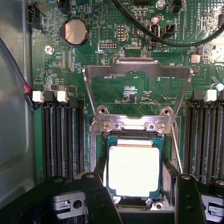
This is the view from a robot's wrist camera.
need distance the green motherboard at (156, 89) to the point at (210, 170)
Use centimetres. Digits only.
8.4
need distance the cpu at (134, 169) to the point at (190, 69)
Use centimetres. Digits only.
8.9
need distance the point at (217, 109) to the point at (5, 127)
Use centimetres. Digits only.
16.6
